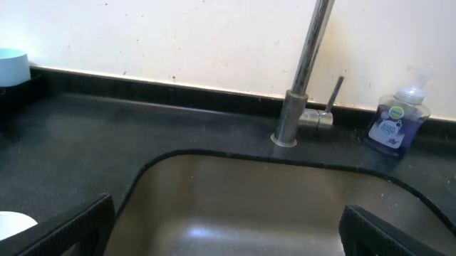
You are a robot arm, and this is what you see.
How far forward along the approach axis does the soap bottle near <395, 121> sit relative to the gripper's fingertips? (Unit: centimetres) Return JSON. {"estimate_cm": 30.1}
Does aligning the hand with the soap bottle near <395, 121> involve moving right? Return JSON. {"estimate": true}
